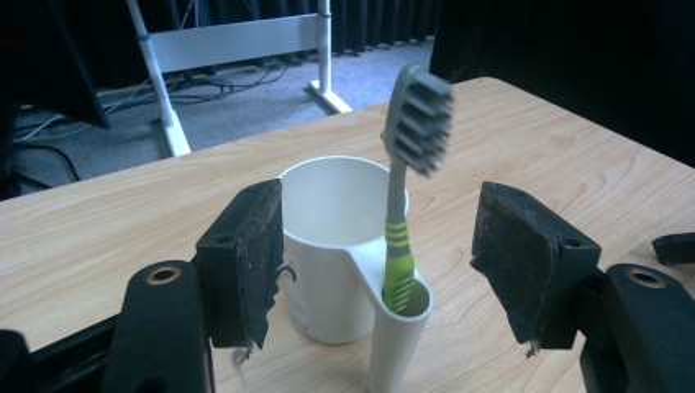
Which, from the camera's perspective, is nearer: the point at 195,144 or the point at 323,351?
the point at 323,351

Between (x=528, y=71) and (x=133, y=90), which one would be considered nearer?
(x=528, y=71)

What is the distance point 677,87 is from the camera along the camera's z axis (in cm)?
86.3

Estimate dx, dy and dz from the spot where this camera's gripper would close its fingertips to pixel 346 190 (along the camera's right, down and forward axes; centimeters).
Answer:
(-1.0, -1.1, 11.9)

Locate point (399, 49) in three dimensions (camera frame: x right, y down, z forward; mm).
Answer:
(347, -992, 2395)

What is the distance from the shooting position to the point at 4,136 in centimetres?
128.7

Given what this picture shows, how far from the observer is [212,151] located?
38.7cm

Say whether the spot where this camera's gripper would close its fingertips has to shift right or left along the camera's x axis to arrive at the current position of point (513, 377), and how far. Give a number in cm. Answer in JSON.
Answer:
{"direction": "right", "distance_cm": 9.2}

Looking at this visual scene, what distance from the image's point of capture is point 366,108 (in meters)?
0.476

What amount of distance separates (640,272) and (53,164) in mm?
1769

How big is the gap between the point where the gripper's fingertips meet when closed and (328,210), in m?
0.127

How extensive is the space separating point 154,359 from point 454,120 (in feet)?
1.503

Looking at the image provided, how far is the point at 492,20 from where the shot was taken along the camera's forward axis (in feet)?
4.196

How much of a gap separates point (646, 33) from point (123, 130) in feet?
6.120

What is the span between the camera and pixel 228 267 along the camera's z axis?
0.069m

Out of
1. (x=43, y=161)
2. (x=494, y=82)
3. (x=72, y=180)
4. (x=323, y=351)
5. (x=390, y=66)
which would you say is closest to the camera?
(x=323, y=351)

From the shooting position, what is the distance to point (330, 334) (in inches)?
8.63

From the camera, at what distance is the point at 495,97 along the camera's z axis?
20.35 inches

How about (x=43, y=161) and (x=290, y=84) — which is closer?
(x=43, y=161)

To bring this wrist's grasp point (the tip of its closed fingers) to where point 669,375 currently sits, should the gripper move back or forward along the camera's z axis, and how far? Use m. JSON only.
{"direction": "back", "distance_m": 0.067}

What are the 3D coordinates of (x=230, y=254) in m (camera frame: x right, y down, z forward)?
(-0.023, 0.011, 0.069)

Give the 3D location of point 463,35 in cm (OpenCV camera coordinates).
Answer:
(46.2, -64.9, 141.9)

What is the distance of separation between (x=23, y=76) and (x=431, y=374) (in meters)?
1.853

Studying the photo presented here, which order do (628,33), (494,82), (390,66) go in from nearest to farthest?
(494,82) < (628,33) < (390,66)

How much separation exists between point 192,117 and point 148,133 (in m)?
0.199

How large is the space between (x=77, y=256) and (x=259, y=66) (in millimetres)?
2004

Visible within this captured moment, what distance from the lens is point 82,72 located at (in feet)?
3.912
